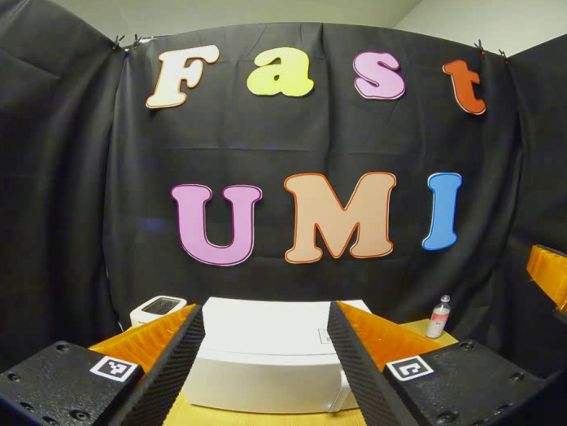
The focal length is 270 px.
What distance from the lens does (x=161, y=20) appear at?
1.00 meters

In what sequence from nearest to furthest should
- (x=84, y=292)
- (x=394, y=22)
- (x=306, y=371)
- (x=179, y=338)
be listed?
(x=179, y=338)
(x=306, y=371)
(x=84, y=292)
(x=394, y=22)

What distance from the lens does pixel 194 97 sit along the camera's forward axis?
2.628 feet

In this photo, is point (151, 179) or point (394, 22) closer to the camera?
point (151, 179)

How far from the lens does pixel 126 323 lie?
32.90 inches

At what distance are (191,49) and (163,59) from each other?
125 millimetres

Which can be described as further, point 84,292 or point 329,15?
point 329,15

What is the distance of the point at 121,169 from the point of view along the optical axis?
0.80 meters

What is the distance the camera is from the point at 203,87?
0.80 meters

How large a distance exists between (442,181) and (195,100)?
907mm

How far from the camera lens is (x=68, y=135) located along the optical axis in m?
0.60

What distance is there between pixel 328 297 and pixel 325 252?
0.17 meters

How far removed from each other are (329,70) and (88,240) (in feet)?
3.58

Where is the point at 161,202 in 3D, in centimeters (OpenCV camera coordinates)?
(-41.3, -3.4, 81.3)

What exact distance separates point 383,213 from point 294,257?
1.022 ft

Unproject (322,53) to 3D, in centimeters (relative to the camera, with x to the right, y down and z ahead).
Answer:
(15.5, -64.6, 76.8)

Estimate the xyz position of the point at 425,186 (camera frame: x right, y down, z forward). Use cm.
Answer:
(46.6, -8.8, 75.5)

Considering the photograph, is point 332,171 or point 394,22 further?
point 394,22

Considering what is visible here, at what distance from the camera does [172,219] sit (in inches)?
32.08

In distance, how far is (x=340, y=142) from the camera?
76.9 cm

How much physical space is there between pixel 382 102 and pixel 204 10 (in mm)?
1276

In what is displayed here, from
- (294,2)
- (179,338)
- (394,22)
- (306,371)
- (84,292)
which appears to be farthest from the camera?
(394,22)

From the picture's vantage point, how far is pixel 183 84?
2.639 feet
